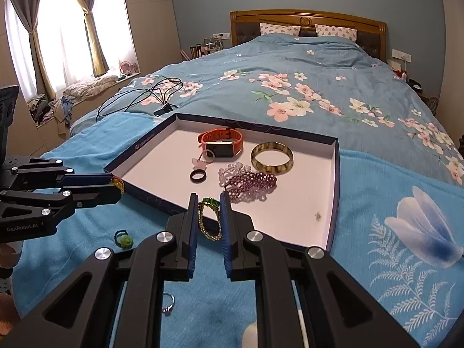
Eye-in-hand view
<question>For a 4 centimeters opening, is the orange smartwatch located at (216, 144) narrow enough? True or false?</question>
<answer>False</answer>
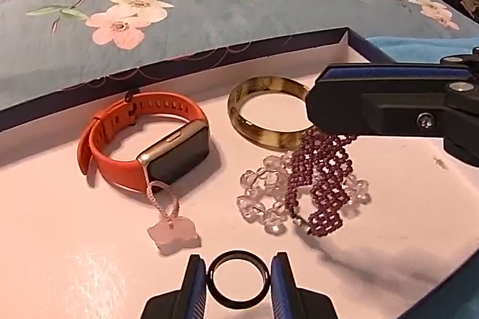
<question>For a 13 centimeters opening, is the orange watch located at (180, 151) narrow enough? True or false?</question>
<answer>True</answer>
